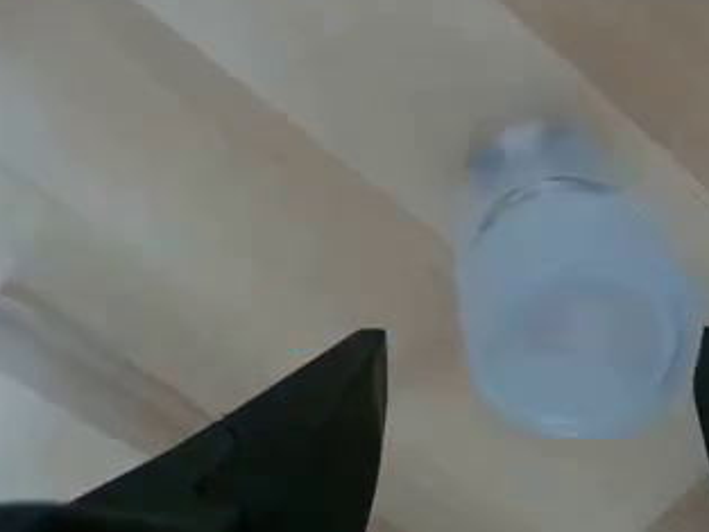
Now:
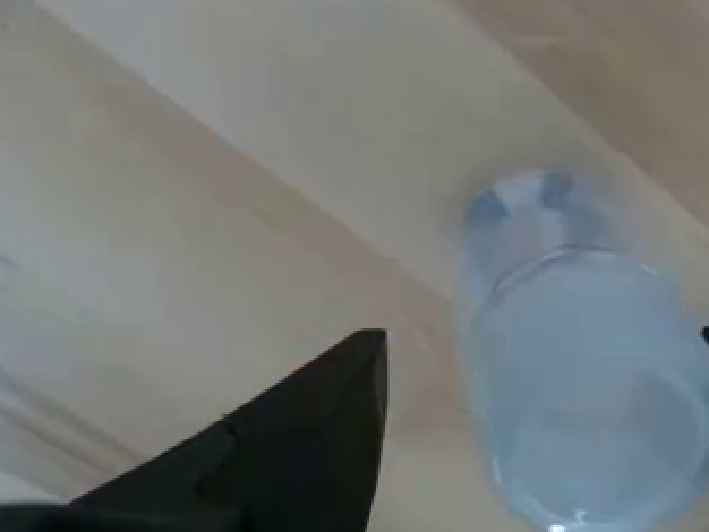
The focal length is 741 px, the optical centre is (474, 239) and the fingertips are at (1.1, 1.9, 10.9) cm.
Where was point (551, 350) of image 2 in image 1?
[530, 266]
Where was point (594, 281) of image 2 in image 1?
[578, 211]
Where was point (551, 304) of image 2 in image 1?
[537, 230]
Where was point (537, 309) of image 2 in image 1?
[524, 234]
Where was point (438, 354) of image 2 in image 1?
[440, 299]
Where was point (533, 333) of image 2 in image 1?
[515, 253]
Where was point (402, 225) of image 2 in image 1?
[410, 176]
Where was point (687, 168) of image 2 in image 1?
[681, 125]
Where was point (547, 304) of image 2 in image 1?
[532, 230]
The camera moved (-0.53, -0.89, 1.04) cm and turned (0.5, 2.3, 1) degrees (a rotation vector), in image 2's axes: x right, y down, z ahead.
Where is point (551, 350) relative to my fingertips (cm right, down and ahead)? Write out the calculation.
Same point in image 1: (530, 266)
Lens distortion: small
Corrected for the turn = (530, 266) rotated by (-0.5, -2.3, -1) degrees = (501, 272)
Parallax in y = 272 − 350 = -78 px
Pixels from centre = 272 − 239 = 33 px
Depth = (focal length × move down − pixels from centre × move ahead) ÷ parallax = (741 × (-0.89) − 33 × 1.04) ÷ (-78) = (-659.49 − 34.32) ÷ (-78) = -693.81 ÷ (-78) = 8.9 cm
Right of the camera = (x − centre x) × depth ÷ focal length = (551 − 474) × 8.9 ÷ 741 = 0.9 cm
Down from the camera = (y − centre y) × depth ÷ focal length = (350 − 239) × 8.9 ÷ 741 = 1.3 cm
Offset = (right, down, depth) − fingertips = (0.9, 1.3, 8.9) − (1.1, 1.9, 10.9) = (-0.2, -0.6, -2.0) cm
Is that point where the fingertips would close? maybe
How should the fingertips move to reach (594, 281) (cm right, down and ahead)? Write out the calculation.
Same point in image 1: (578, 211)
Lens distortion: small
Corrected for the turn = (578, 211) rotated by (-0.5, -2.3, -1) degrees = (547, 216)
Parallax in y = 216 − 281 = -65 px
Pixels from centre = 216 − 239 = -23 px
Depth = (focal length × move down − pixels from centre × move ahead) ÷ parallax = (741 × (-0.89) − (-23) × 1.04) ÷ (-65) = (-659.49 − (-23.92)) ÷ (-65) = -635.57 ÷ (-65) = 9.8 cm
Right of the camera = (x − centre x) × depth ÷ focal length = (594 − 474) × 9.8 ÷ 741 = 1.6 cm
Down from the camera = (y − centre y) × depth ÷ focal length = (281 − 239) × 9.8 ÷ 741 = 0.6 cm
Offset = (right, down, depth) − fingertips = (1.6, 0.6, 9.8) − (1.1, 1.9, 10.9) = (0.5, -1.3, -1.1) cm
Is that point where the fingertips would close? maybe
